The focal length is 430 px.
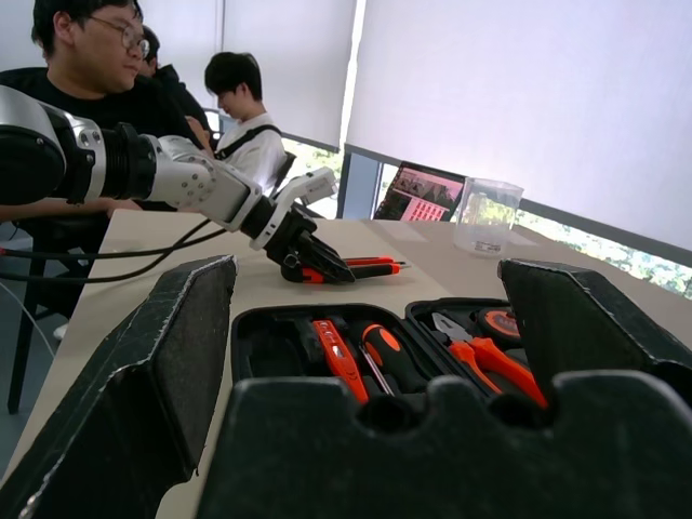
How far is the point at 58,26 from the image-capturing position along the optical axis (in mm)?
860

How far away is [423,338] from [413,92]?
1.15 metres

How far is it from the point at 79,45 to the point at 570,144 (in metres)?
1.04

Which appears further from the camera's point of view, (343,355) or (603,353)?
(343,355)

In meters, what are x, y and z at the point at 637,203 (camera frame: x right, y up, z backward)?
(0.552, 0.097, -0.794)

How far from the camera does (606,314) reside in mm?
66

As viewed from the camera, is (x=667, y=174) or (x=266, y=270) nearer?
(x=266, y=270)

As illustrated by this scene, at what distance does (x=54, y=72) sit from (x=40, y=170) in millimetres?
824

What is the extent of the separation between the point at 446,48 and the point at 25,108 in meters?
1.15

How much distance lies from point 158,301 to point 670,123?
94.6 centimetres

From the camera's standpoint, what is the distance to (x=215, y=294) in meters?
0.09

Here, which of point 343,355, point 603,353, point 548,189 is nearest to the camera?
point 603,353

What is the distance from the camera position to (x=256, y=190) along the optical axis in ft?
1.44

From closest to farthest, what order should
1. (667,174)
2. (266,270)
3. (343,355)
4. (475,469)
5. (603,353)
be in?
(475,469) → (603,353) → (343,355) → (266,270) → (667,174)

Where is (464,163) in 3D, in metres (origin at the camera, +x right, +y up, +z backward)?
(0.326, 0.247, -1.143)

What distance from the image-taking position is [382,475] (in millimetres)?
41

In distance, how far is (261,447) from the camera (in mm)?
44

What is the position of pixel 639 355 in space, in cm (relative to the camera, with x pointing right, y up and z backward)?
(4.2, -1.4, -5.9)

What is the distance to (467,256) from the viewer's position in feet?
2.23

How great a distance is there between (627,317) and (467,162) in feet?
3.73

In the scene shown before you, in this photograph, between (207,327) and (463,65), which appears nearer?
(207,327)

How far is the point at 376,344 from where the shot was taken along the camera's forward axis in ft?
1.11

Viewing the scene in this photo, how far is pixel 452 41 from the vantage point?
1177 millimetres
